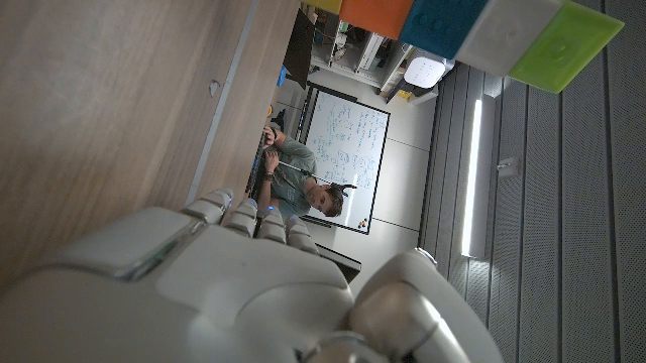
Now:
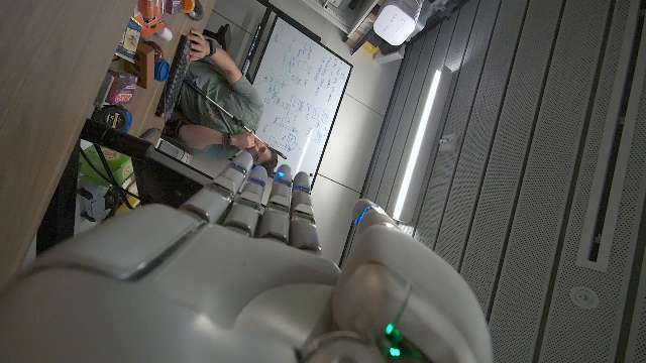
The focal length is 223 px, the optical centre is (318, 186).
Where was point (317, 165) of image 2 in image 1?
[370, 210]
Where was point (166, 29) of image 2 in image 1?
hidden
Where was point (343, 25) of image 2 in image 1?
[375, 82]
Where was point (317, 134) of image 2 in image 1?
[366, 180]
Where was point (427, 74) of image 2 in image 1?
[466, 105]
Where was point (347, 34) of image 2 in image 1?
[380, 88]
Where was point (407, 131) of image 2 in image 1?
[457, 162]
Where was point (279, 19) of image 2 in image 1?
[320, 92]
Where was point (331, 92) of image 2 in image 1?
[373, 140]
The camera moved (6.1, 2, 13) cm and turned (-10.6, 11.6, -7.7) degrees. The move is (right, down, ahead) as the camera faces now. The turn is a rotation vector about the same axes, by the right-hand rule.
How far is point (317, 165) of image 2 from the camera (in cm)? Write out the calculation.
Match in image 1: (370, 210)
Lens distortion: small
With the camera's turn undone = (370, 210) rotated by (10.6, -11.6, 7.7) degrees = (323, 172)
Disparity in y = 172 - 165 = 7 px, too small to triangulate
Estimated depth ≈ 208.2 cm
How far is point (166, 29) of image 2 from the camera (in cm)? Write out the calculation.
Match in image 1: hidden, so can't triangulate
Estimated depth ≈ 67.6 cm
